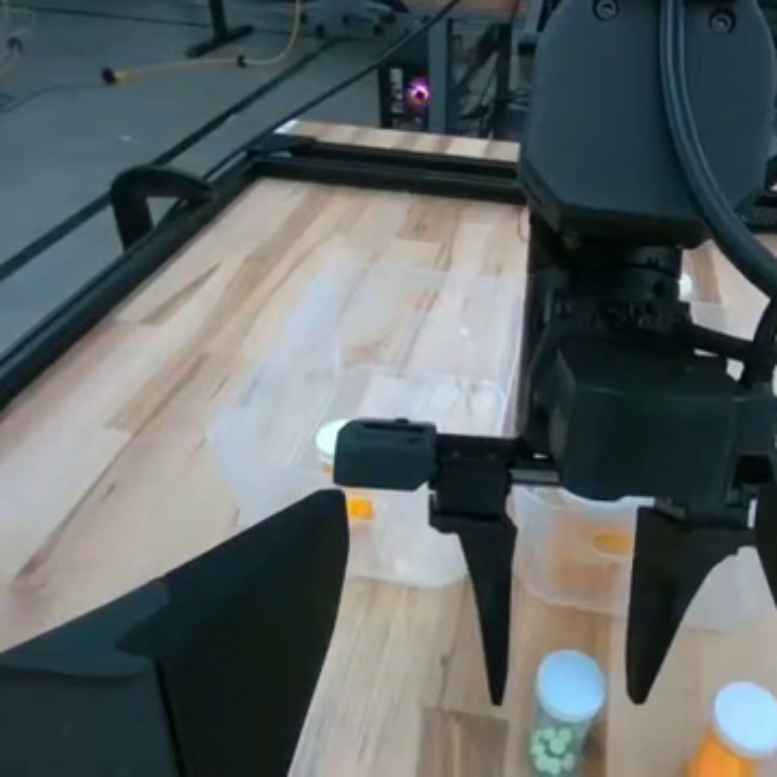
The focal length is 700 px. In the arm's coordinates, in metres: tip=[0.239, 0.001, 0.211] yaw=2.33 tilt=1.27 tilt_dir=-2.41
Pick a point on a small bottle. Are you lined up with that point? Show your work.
Small bottle: at (570, 680)
Spot straight below the gripper: below the image
Offset right in the image ~ 0.034 m
Offset up in the image ~ 0.070 m
Image right, in the arm's axes = (cos(yaw), sin(yaw)) = (cos(2.33), sin(2.33)) = (-0.688, 0.725)
Image up, in the arm's axes = (-sin(yaw), cos(yaw)) = (-0.725, -0.688)
Move = offset right * image right + offset up * image up = 0.034 * (-0.688, 0.725) + 0.070 * (-0.725, -0.688) = (-0.074, -0.024) m
New position = tip + move = (0.239, 0.001) + (-0.074, -0.024) = (0.165, -0.023) m
Length of the move = sqrt((-0.074)**2 + (-0.024)**2) = 0.078 m
Lined up (within 0.02 m)? 0.078 >= 0.02, so no
